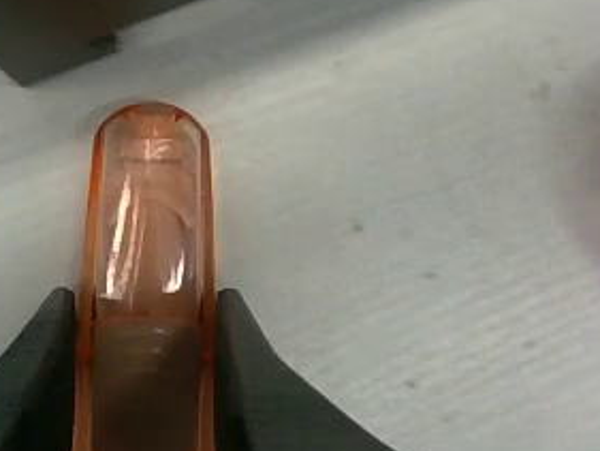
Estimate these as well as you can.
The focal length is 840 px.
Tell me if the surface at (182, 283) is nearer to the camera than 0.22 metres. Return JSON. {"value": true}
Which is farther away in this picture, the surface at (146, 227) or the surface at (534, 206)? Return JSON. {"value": "surface at (534, 206)"}
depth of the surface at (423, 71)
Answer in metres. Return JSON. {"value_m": 0.159}
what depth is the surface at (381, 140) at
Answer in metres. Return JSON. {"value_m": 0.158}
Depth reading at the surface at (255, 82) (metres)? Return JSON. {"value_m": 0.154}
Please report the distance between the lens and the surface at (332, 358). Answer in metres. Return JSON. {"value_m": 0.157}
